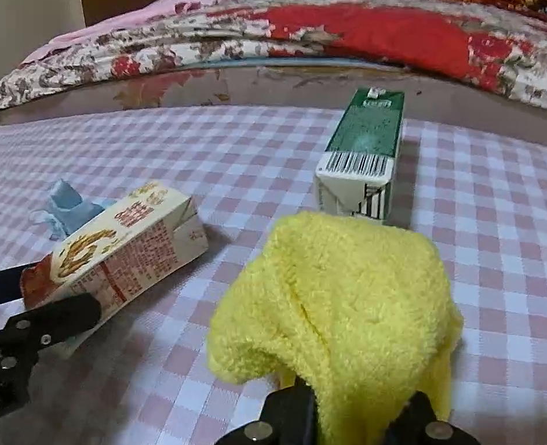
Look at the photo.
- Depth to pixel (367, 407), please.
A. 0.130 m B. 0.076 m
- B
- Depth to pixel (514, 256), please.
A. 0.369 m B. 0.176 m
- B
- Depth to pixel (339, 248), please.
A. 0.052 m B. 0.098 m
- B
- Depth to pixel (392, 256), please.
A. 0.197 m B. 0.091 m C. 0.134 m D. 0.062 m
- B
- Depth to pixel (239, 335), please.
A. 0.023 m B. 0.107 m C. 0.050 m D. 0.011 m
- B
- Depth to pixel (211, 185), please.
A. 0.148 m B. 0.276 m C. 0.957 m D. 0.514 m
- B
